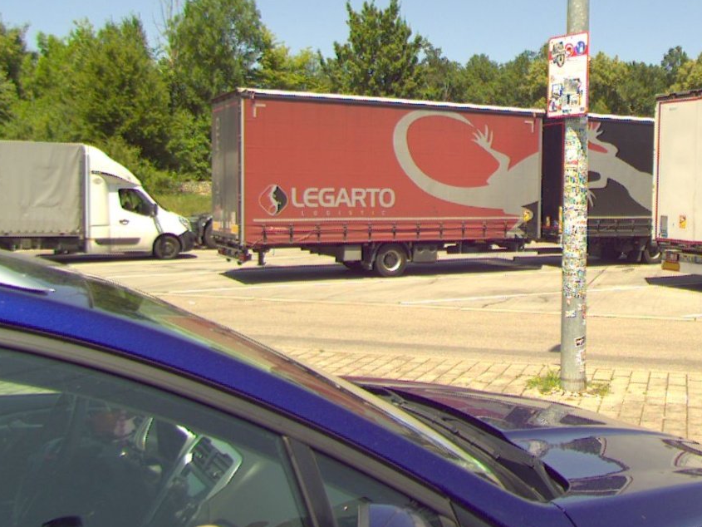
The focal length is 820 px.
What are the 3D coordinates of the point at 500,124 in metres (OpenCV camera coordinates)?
(3.75, -3.35, 20.05)

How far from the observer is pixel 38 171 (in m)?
23.1

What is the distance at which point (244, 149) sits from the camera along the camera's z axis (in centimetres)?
1775

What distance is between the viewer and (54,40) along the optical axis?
46.6m

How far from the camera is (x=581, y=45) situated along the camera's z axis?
6213mm

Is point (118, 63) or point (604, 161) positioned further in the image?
point (118, 63)

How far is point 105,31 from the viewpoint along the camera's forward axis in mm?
39281

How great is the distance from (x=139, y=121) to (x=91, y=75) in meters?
2.81

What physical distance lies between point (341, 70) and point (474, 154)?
2596 cm

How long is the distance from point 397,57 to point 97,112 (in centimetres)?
1525

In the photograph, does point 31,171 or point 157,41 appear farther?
point 157,41

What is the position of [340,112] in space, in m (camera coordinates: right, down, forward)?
(-0.20, -3.25, 18.46)

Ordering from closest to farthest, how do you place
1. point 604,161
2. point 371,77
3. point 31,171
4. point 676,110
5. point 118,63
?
point 676,110 → point 604,161 → point 31,171 → point 118,63 → point 371,77

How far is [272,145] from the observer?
17952 mm

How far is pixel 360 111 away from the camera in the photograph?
1867cm

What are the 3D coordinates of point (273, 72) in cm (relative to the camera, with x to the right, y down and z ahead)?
(-397, -971, 4400)

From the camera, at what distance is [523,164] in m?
20.4

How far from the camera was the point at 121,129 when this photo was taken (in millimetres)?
39338

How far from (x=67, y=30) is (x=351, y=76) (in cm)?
1538

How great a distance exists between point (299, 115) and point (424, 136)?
3.10 m

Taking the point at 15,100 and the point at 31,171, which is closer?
the point at 31,171

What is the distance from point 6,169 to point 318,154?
932 cm

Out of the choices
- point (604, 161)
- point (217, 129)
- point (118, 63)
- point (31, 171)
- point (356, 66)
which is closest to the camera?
point (217, 129)
